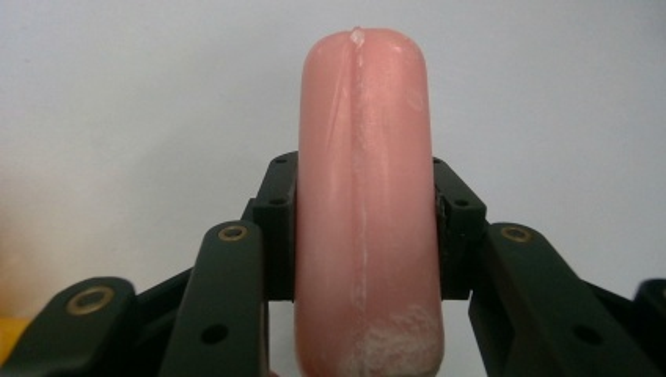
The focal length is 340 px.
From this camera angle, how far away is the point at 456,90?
0.203 m

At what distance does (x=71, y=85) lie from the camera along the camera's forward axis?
18.5cm

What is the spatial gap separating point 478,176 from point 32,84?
0.248 meters

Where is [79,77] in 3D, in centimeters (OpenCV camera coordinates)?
(-14.0, -6.1, 18.6)

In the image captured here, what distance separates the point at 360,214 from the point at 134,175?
0.145 meters

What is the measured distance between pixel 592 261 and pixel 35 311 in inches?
10.76

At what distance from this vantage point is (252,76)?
0.641ft

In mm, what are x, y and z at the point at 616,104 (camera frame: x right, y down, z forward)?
(175, -52, 209)

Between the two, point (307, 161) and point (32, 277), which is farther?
point (32, 277)

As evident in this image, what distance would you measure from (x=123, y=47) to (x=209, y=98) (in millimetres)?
60

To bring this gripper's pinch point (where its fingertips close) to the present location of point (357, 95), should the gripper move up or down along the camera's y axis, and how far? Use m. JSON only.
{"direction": "up", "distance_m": 0.019}

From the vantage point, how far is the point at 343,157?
81mm

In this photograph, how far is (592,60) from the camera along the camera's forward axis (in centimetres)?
21.7

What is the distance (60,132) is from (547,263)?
0.219 metres

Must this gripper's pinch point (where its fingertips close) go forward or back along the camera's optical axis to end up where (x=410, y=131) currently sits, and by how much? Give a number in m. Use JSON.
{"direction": "back", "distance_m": 0.023}

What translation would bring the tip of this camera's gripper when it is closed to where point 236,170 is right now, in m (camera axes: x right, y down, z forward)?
(-0.055, -0.005, 0.071)

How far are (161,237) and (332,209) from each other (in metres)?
0.122

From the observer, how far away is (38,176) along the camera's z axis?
0.554 feet

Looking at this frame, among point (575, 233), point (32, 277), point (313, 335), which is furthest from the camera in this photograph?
point (575, 233)

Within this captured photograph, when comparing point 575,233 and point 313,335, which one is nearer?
point 313,335

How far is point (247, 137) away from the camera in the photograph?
7.26 inches

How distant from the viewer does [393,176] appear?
8.0 centimetres

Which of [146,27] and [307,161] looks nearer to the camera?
[307,161]

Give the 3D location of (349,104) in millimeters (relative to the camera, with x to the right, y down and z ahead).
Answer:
(4, -21, 84)

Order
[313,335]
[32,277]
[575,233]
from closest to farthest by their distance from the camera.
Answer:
[313,335] < [32,277] < [575,233]

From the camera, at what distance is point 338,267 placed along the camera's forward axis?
76mm

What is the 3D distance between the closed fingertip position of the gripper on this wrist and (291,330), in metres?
0.090
